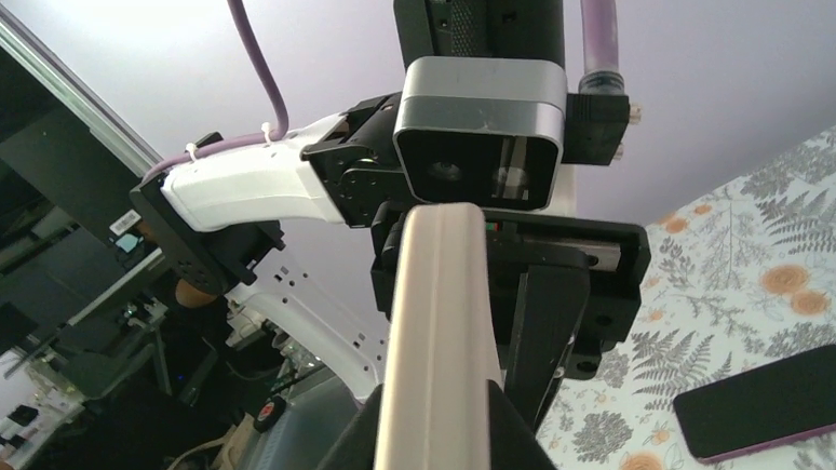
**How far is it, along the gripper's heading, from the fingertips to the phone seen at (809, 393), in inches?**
Approximately 8.9in.

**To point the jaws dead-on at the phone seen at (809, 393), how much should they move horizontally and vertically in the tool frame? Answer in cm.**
30.3cm to the right; 20.0cm down.

